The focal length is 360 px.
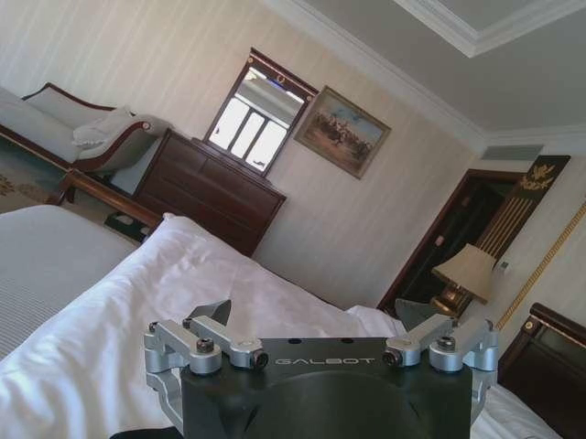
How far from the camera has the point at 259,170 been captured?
11.571 feet

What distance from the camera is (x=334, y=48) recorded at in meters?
3.417

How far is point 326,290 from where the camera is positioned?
3.862 m

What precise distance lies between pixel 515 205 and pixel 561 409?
1534 millimetres

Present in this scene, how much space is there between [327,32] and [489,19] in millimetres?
1494

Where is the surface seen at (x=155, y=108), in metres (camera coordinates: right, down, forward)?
(-1.308, -1.089, 3.352)

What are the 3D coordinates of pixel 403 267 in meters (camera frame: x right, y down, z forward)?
(1.169, 0.463, 3.904)

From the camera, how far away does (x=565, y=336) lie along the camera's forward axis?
1966mm

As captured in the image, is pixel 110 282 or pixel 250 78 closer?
pixel 110 282

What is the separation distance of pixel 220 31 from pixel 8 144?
6.771 feet

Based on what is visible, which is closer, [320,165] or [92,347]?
[92,347]

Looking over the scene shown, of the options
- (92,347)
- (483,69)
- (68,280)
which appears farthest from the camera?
(483,69)

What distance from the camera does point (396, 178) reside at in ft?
12.191

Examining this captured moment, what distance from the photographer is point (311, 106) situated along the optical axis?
3.491m

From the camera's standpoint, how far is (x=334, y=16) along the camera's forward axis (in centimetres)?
318.7

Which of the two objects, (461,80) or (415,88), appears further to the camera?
(415,88)

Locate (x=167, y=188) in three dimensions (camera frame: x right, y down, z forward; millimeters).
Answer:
(-1086, -305, 3052)

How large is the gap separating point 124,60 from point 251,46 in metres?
1.155

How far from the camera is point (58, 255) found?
3.882 feet

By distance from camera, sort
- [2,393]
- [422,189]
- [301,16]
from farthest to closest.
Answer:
[422,189]
[301,16]
[2,393]

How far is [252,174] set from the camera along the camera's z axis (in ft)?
10.567

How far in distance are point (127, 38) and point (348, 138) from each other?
2.225 meters

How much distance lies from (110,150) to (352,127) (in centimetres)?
217.7
